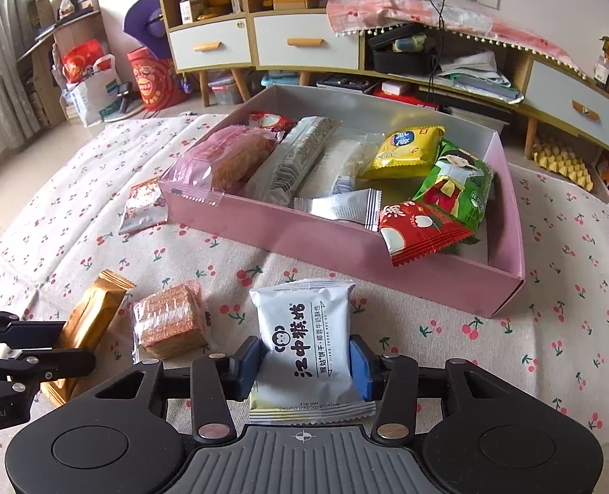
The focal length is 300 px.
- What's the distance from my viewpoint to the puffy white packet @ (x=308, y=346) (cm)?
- 12.7 centimetres.
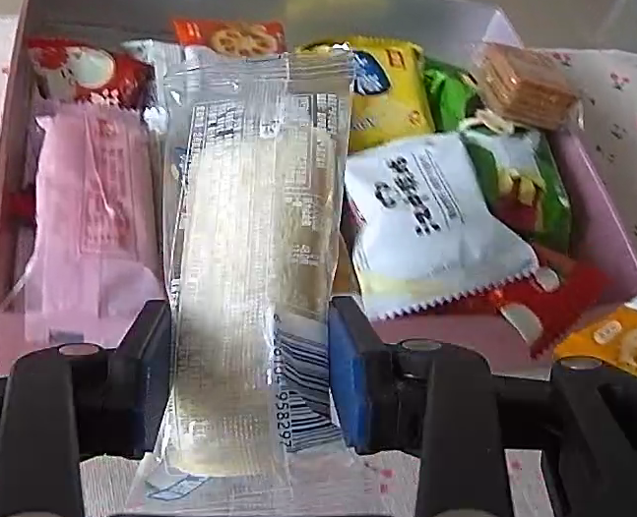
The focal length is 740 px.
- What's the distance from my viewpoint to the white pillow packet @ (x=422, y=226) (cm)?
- 25.9 centimetres.
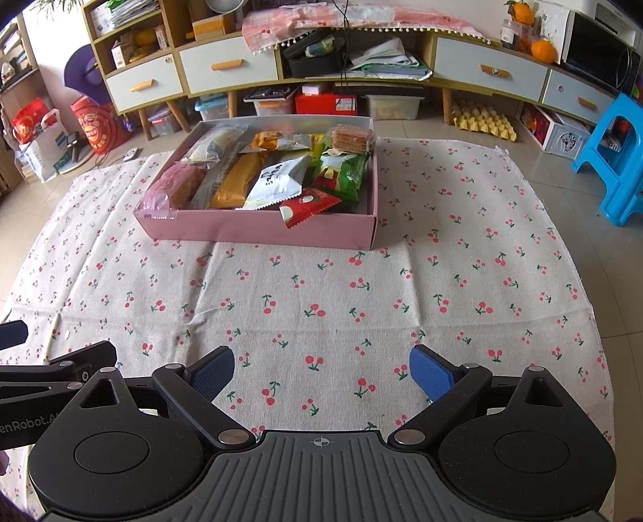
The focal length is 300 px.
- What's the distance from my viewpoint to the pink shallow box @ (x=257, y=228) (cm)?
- 27.4 centimetres.
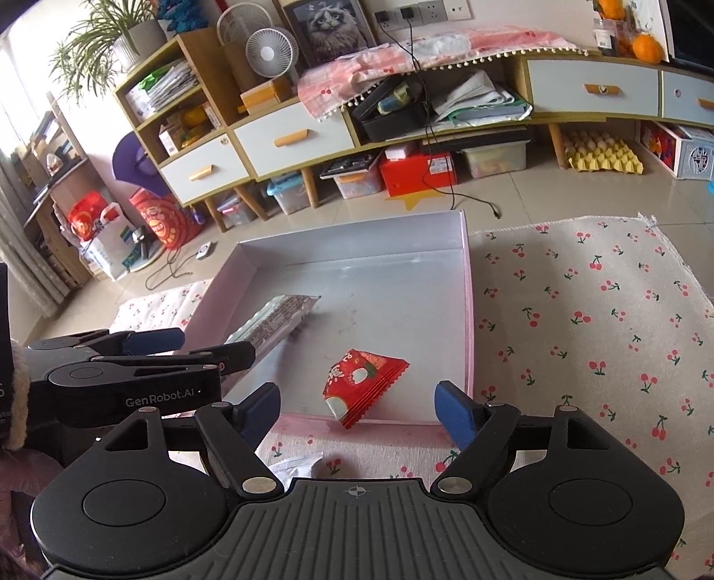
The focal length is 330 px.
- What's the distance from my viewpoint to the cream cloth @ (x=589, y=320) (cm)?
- 21.2 centimetres.
